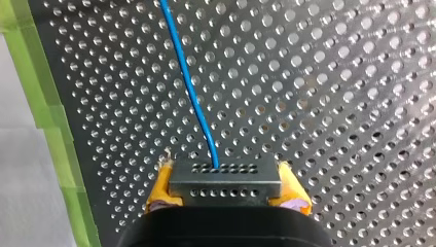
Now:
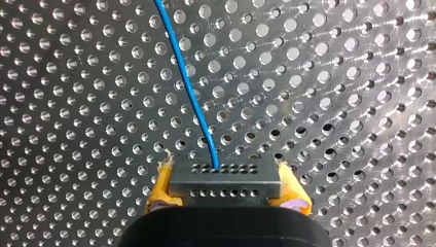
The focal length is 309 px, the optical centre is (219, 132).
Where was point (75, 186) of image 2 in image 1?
hidden
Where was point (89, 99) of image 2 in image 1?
[195, 129]
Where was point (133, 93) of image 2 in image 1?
[231, 124]
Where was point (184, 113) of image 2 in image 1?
[274, 141]
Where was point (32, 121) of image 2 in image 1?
[147, 146]
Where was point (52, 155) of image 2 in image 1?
hidden
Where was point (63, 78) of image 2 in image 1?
[174, 113]
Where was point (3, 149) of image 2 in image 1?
[122, 168]
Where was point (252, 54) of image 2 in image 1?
[336, 93]
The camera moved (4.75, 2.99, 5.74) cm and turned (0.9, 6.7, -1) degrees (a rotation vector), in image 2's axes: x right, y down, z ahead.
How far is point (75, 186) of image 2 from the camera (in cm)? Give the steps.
Same point in image 1: hidden, so can't triangulate
Depth by eye ≈ 29.8 cm
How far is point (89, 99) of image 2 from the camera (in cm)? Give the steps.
Same point in image 1: (195, 129)
Lens distortion: small
With the camera's turn undone = (195, 129) rotated by (-0.9, -6.7, 1) degrees = (158, 133)
Parallax in x = 158 - 89 = 69 px
Pixels from centre = 158 - 219 = -61 px
Depth = (focal length * move right - pixels from centre * move ahead) / parallax = (309 * 4.75 - (-61) * 5.74) / 69 = (1467.75 - (-350.14)) / 69 = 1817.89 / 69 = 26.3 cm
